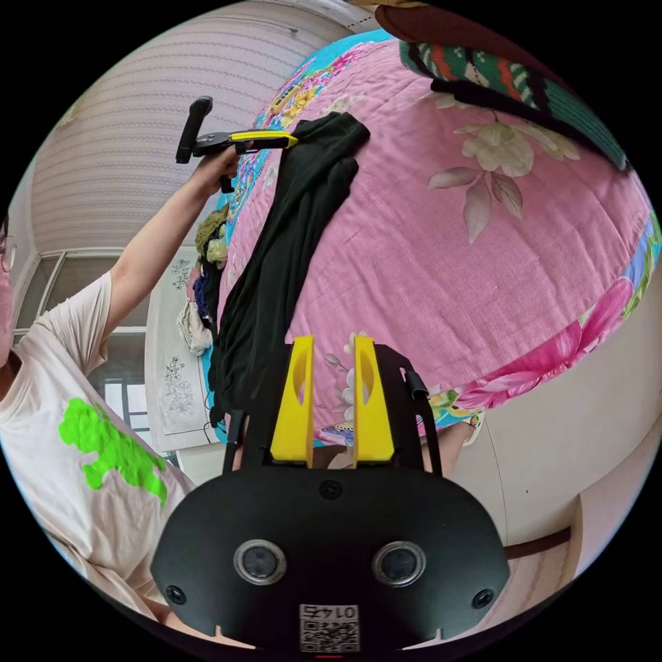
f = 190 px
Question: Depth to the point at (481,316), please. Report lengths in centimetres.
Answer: 16.5 cm

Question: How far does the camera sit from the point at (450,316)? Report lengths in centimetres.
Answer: 18.9 cm

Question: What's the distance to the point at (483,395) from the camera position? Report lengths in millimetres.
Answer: 214 mm

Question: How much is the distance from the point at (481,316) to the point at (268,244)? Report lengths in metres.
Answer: 0.475 m

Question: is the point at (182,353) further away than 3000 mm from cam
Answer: No

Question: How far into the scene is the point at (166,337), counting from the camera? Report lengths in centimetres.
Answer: 147.1 cm

